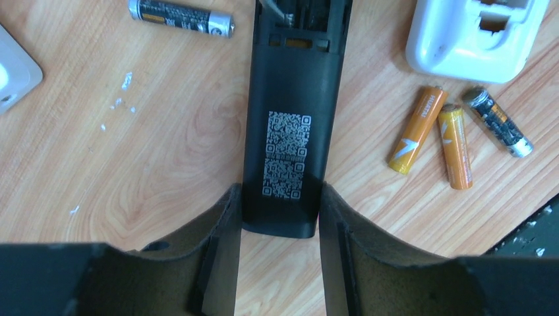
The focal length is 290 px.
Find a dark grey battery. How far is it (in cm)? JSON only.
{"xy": [498, 122], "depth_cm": 13.3}
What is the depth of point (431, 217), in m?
0.159
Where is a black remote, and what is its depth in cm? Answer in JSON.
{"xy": [290, 99], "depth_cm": 12.3}
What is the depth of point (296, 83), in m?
0.121
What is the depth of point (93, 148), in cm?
14.4
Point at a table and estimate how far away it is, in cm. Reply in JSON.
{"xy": [165, 164], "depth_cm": 14.7}
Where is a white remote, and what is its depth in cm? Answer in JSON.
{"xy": [474, 33], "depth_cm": 10.9}
